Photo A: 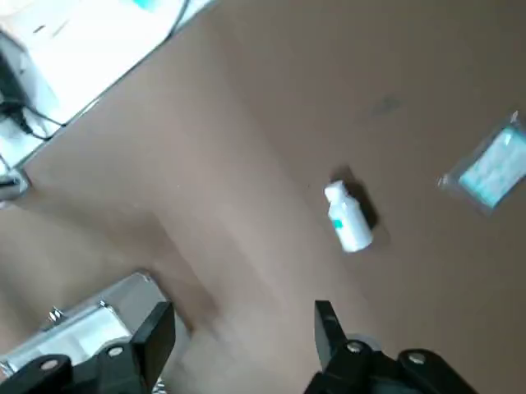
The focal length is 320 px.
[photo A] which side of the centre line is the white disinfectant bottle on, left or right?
Right.
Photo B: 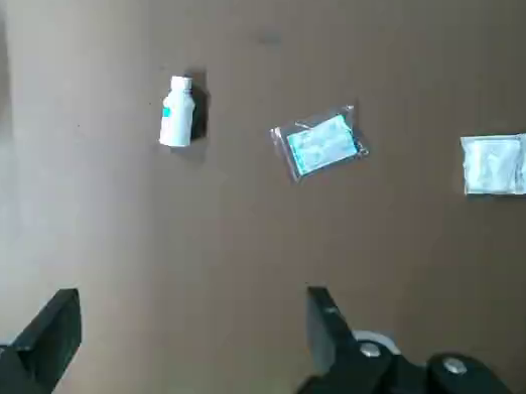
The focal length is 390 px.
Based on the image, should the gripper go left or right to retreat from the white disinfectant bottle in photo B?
Right.
